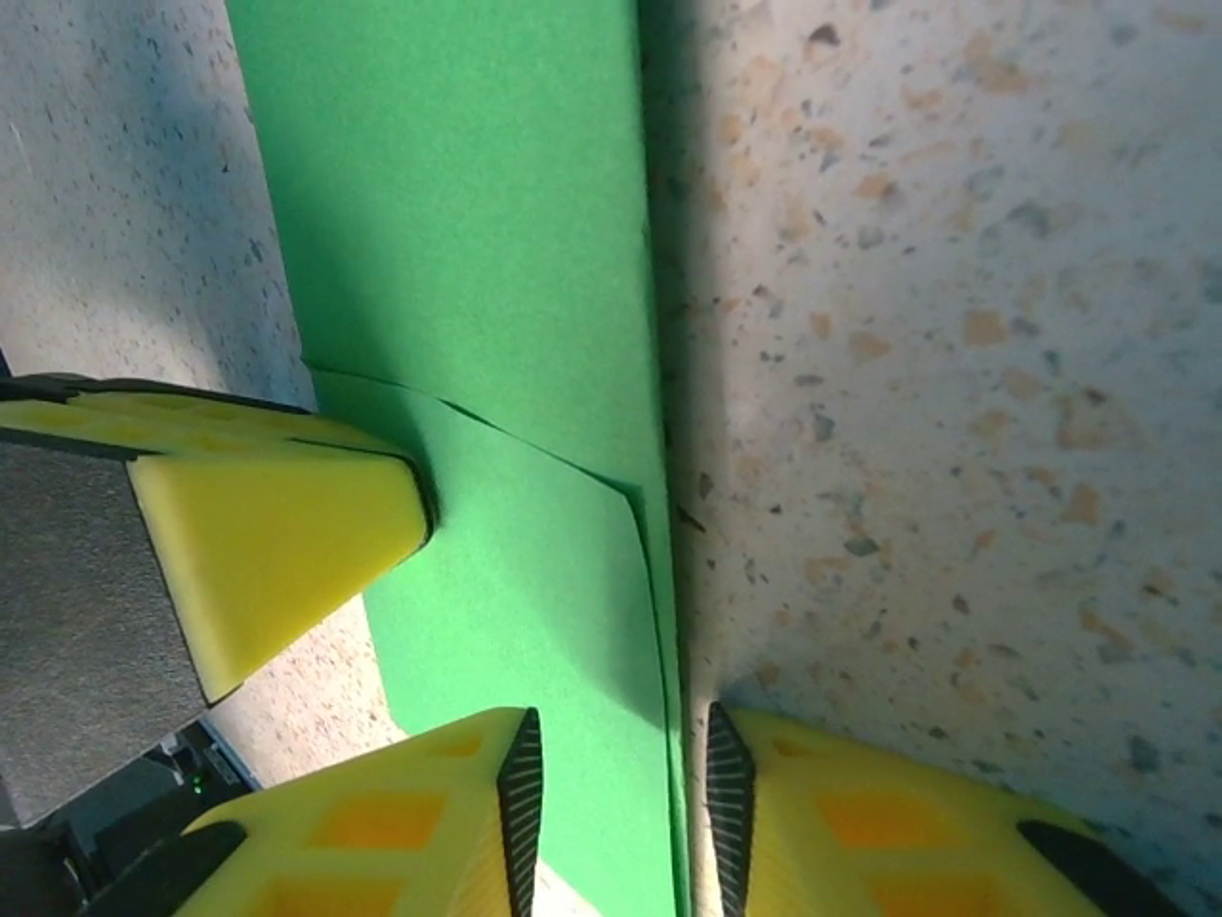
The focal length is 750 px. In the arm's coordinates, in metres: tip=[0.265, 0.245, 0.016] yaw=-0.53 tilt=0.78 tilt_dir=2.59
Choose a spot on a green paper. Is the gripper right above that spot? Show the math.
Green paper: pixel (451, 148)
Going straight down, the gripper lands at: (661, 715)
Gap right in the image ~ -0.033 m
Gap up in the image ~ 0.068 m
Image right, in the arm's axes = (cos(yaw), sin(yaw)) = (cos(-0.53), sin(-0.53)) = (0.863, -0.506)
Image up, in the arm's axes = (-sin(yaw), cos(yaw)) = (0.506, 0.863)
Move = gap right * image right + gap up * image up = -0.033 * (0.863, -0.506) + 0.068 * (0.506, 0.863) = (0.006, 0.075) m
New position = tip + move = (0.265, 0.245) + (0.006, 0.075) = (0.271, 0.320) m
Length of the move = sqrt(0.006**2 + 0.075**2) = 0.075 m
Lined up (within 0.02 m)? 0.075 >= 0.02, so no
